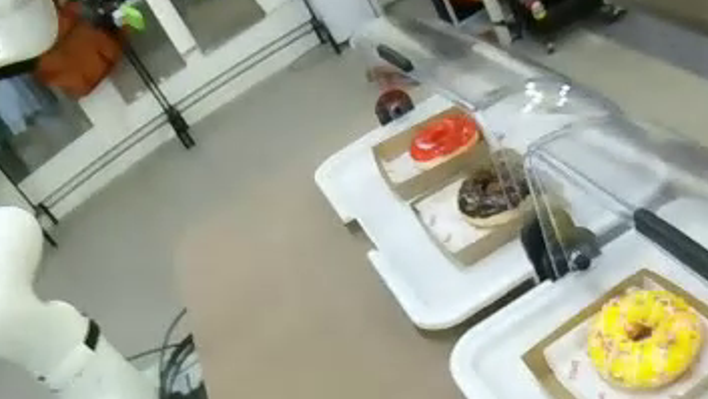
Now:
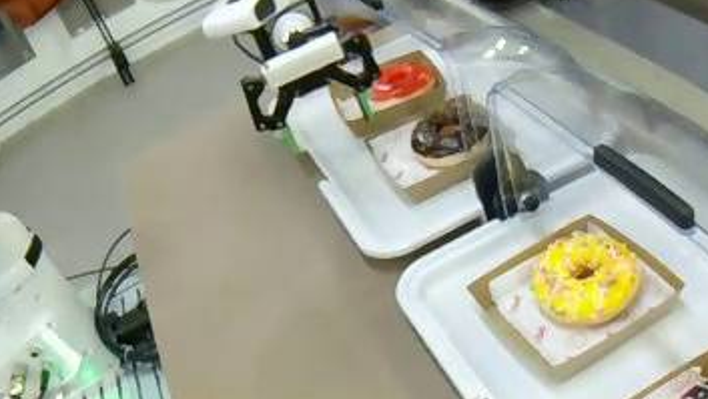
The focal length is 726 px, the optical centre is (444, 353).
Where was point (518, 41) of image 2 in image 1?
[556, 92]
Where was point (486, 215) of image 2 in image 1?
[538, 276]
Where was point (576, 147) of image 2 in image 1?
[617, 207]
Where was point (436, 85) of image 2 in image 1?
[478, 140]
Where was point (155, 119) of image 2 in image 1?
[217, 180]
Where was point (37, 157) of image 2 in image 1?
[103, 226]
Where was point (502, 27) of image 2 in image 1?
[539, 78]
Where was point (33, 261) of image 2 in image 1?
[92, 346]
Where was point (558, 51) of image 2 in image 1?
[599, 97]
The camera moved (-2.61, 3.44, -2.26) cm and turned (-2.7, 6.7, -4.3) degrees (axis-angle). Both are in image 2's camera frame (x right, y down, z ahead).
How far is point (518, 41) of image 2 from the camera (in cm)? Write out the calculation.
Same point in image 1: (556, 92)
Lens distortion: too large to triangulate
Depth by eye ≈ 61.9 cm
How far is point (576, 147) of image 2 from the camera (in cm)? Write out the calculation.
Same point in image 1: (617, 207)
Lens distortion: too large to triangulate
Depth by eye ≈ 48.4 cm
